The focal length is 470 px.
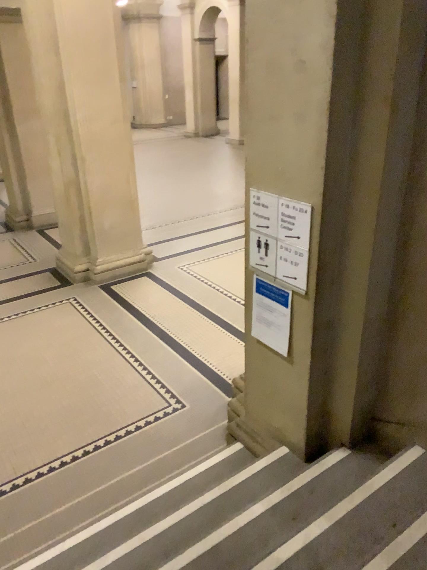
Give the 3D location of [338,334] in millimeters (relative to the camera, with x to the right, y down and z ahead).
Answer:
(632, 278, 2365)

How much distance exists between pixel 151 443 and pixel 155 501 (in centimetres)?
64

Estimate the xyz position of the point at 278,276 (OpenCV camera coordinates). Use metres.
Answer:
(0.34, -0.01, 2.44)

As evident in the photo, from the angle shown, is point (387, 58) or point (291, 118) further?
point (291, 118)

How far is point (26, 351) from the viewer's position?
440 centimetres

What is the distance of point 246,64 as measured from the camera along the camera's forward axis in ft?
7.19

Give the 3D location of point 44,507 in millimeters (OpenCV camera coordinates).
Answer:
(-1011, 1375, 2822)

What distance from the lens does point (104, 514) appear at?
266 cm

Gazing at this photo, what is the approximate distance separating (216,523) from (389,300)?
1368 mm

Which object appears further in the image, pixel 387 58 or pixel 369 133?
pixel 369 133

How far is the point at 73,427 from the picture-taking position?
3463 mm

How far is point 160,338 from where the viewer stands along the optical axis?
14.9ft

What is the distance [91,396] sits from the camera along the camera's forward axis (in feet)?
12.4

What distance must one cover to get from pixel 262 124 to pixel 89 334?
312 centimetres

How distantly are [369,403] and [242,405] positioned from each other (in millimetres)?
863

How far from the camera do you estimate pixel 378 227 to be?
2104 millimetres

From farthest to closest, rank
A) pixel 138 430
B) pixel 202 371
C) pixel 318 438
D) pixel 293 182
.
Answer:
1. pixel 202 371
2. pixel 138 430
3. pixel 318 438
4. pixel 293 182

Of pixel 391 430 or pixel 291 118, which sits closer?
pixel 291 118

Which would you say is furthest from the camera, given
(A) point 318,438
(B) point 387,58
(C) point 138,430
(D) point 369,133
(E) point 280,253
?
(C) point 138,430

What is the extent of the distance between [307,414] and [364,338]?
0.58 meters

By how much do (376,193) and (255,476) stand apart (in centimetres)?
164

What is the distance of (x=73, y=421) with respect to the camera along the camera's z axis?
11.6 ft

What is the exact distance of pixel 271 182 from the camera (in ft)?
7.52
